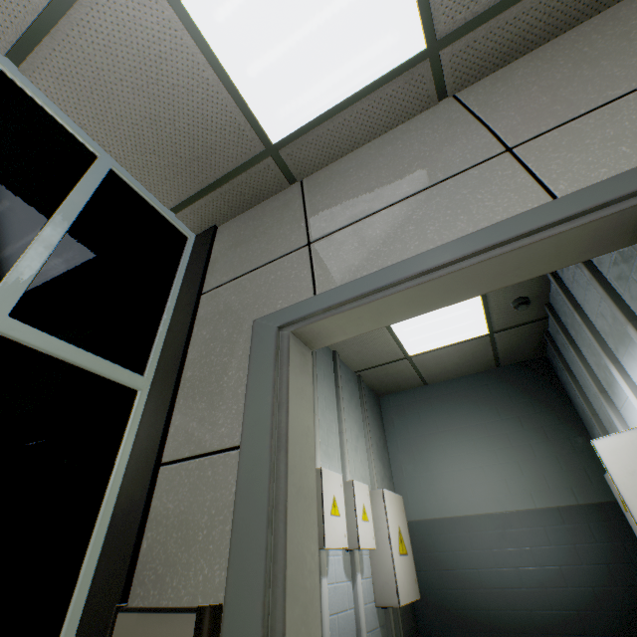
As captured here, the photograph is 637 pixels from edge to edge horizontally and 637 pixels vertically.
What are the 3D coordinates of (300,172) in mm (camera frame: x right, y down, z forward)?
(-122, -967, 2111)

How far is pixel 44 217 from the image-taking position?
5.02 ft

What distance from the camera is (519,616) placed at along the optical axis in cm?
317

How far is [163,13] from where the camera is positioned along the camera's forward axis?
1.48 m

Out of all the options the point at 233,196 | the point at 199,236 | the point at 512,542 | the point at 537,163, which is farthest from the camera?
the point at 512,542

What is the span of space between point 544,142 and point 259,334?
1.45 meters

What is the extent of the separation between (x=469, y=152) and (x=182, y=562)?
2.03 m

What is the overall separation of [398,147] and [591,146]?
893 millimetres

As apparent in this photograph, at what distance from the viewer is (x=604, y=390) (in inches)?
107

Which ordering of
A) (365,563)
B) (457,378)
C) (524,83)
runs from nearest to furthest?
(524,83)
(365,563)
(457,378)

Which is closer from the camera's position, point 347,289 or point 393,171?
point 347,289

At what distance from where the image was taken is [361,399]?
4215 millimetres

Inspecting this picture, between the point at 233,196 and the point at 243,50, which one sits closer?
the point at 243,50

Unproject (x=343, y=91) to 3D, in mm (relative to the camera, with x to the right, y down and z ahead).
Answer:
(140, -1254, 1757)

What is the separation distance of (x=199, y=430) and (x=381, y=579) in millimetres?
2619

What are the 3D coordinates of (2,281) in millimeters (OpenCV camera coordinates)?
(-1281, -151, 1291)

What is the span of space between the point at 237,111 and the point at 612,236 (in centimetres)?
186

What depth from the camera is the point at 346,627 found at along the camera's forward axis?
7.66 feet

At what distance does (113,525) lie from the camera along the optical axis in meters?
1.31

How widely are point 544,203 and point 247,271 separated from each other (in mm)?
1445

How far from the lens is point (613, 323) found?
217 centimetres

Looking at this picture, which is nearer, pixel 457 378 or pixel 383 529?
pixel 383 529

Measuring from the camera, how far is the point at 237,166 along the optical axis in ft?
6.77
